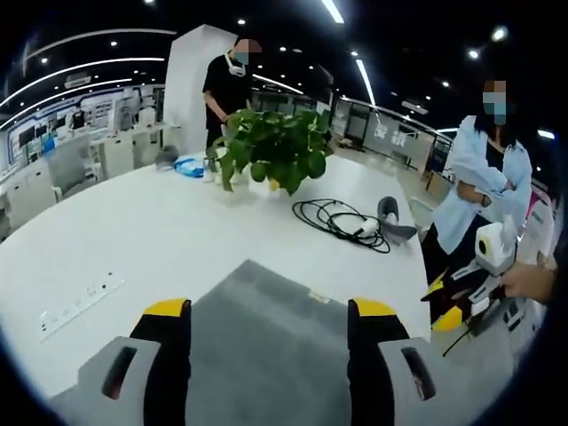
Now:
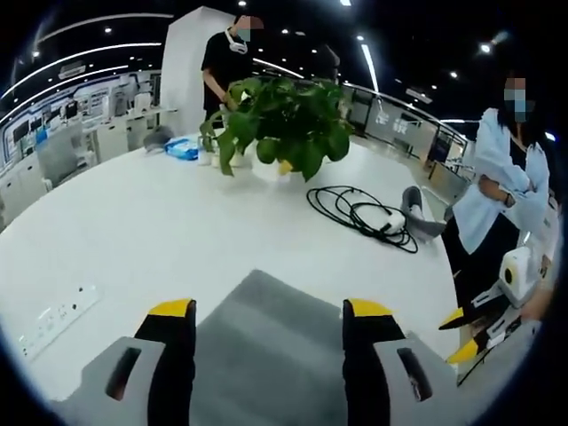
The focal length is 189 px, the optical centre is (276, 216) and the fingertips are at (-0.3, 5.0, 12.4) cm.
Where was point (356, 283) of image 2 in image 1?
[328, 274]
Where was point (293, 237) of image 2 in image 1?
[278, 239]
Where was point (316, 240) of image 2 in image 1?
[297, 242]
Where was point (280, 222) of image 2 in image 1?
[269, 228]
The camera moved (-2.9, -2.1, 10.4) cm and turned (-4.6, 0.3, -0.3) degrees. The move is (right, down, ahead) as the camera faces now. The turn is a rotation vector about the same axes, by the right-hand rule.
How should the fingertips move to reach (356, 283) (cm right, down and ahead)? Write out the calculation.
In image 1: (328, 274)
Lens distortion: too large to triangulate
Depth ≈ 27.8 cm
Right of the camera ≈ 13.3 cm
Down from the camera ≈ 11.1 cm
Offset = (right, down, depth) − fingertips = (13.3, 11.1, 27.8) − (-0.3, 5.0, 12.4) = (13.6, 6.1, 15.4) cm
Would the fingertips close on that exact spot? no
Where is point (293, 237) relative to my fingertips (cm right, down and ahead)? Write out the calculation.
In image 1: (278, 239)
Lens distortion: small
With the camera's turn undone = (278, 239) rotated by (4.6, -0.3, 0.3) degrees = (277, 224)
Shift in x = 277 − 293 = -16 px
Pixels from centre = 277 − 276 = 1 px
Depth = (focal length × move right − pixels from centre × move ahead) / shift = (189 × (-2.9) − 1 × 10.4) / (-16) = (-548.1 − 10.4) / (-16) = -558.5 / (-16) = 34.9 cm
Right of the camera = (x − centre x) × depth / focal length = (293 − 276) × 34.9 / 189 = 3.1 cm
Down from the camera = (y − centre y) × depth / focal length = (237 − 216) × 34.9 / 189 = 3.9 cm
Offset = (right, down, depth) − fingertips = (3.1, 3.9, 34.9) − (-0.3, 5.0, 12.4) = (3.4, -1.1, 22.5) cm
Would the fingertips close on that exact spot? no
